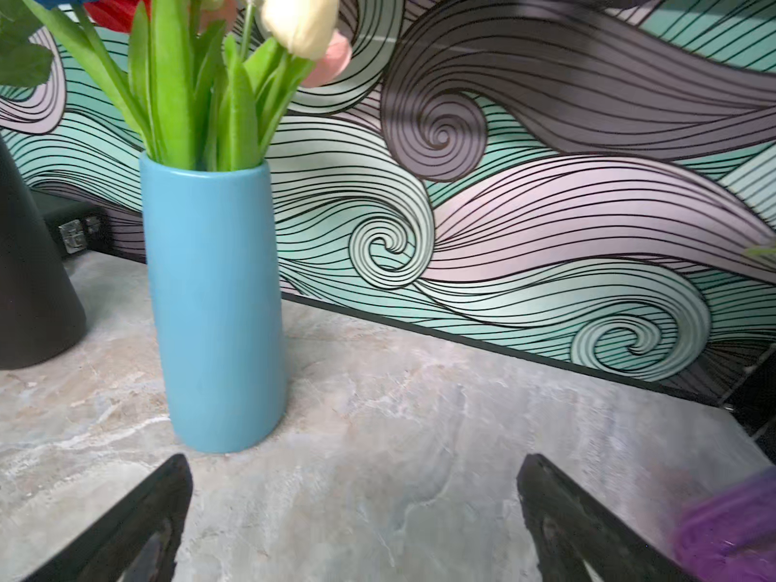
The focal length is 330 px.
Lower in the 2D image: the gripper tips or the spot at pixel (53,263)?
The gripper tips.

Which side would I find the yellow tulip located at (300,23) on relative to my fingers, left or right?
Left.

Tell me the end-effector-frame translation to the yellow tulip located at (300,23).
1.0 inches to the left / 4.8 inches up / 4.9 inches forward.

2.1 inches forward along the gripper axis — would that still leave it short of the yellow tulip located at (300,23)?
Yes.

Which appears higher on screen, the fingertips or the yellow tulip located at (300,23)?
The yellow tulip located at (300,23).

